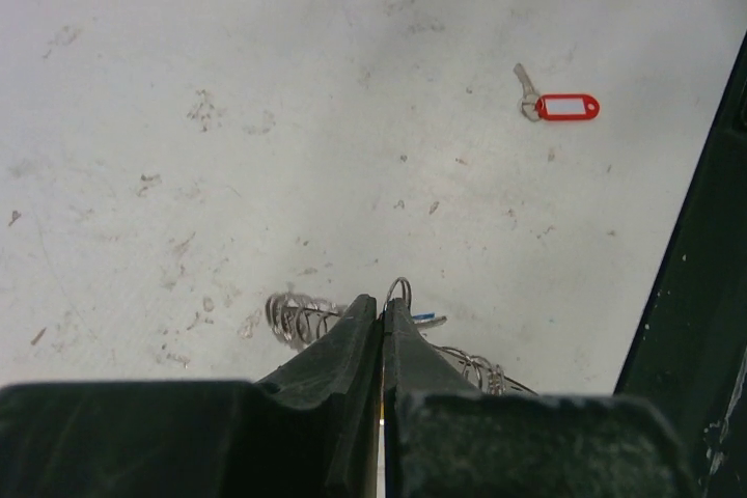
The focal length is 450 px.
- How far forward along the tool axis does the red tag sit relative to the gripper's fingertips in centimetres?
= 22.2
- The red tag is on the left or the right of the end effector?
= right
